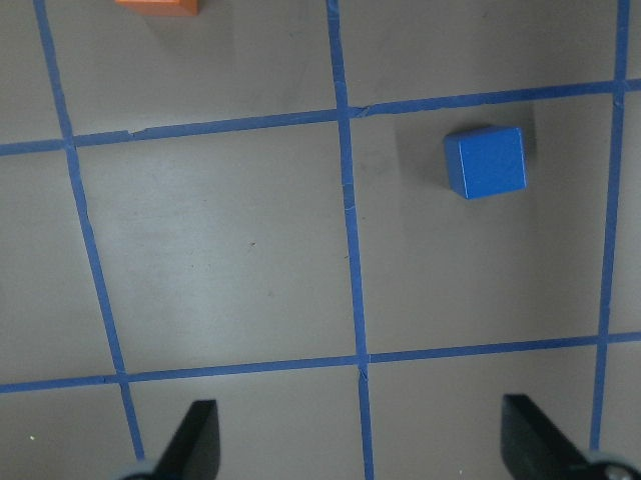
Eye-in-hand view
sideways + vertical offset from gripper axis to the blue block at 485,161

right 11.5 centimetres, up 9.6 centimetres

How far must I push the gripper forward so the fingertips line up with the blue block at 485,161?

21.7 centimetres

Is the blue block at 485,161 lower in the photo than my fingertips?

no

